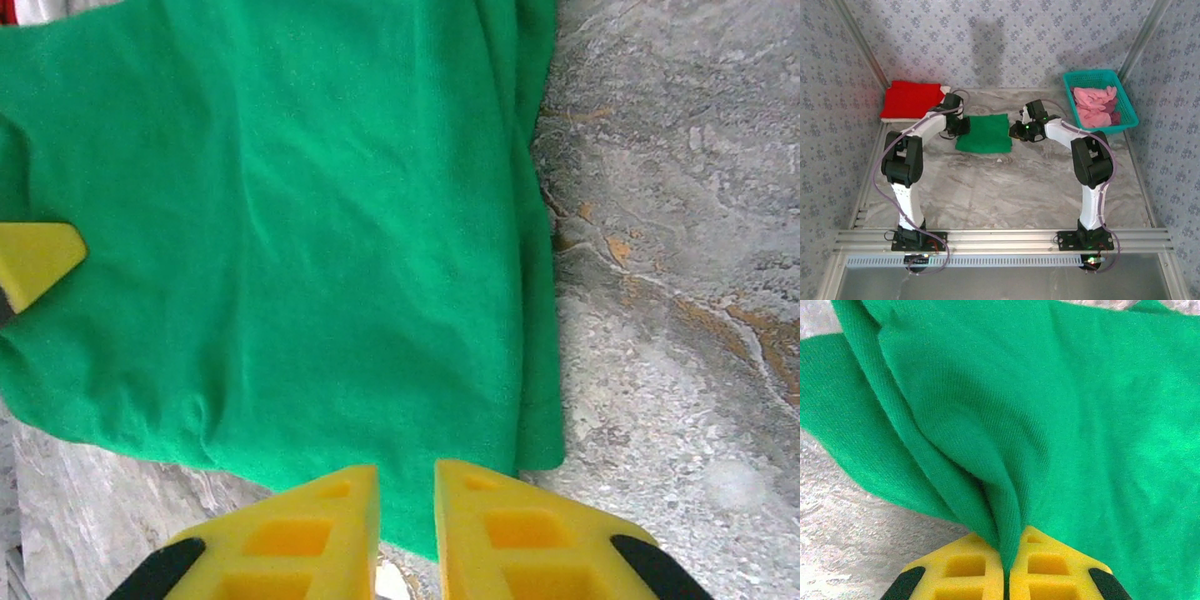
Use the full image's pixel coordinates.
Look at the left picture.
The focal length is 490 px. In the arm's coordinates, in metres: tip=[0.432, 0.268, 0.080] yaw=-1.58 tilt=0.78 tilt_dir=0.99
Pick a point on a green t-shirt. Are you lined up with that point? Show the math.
Green t-shirt: pixel (276, 225)
Going straight down, the gripper lands at: (517, 425)
Offset right in the picture ≈ -0.083 m
Offset up in the picture ≈ 0.058 m
Picture right, in the arm's axes = (cos(yaw), sin(yaw)) = (cos(-1.58), sin(-1.58)) = (-0.009, -1.000)
Picture up, in the arm's axes = (-sin(yaw), cos(yaw)) = (1.000, -0.009)
Move = offset right · picture right + offset up · picture up = -0.083 · (-0.009, -1.000) + 0.058 · (1.000, -0.009) = (0.059, 0.082) m
Goal = tip + move = (0.432, 0.268) + (0.059, 0.082) = (0.491, 0.350) m
Length of the move = √(0.059² + 0.082²) = 0.101 m
Lined up (within 0.02 m)? 0.101 ≥ 0.02, so no
